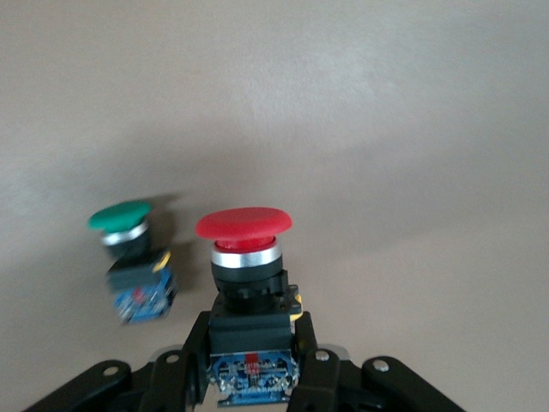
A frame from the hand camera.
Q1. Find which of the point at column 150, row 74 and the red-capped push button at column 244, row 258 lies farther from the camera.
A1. Farther: the point at column 150, row 74

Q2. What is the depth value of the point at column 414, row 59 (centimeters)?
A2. 22 cm.

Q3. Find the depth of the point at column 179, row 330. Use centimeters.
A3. Somewhere near 26 cm.

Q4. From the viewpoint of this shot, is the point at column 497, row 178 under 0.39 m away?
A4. Yes.

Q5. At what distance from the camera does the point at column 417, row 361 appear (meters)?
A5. Close to 0.28 m.

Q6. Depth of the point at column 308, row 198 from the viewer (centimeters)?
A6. It's roughly 24 cm from the lens.

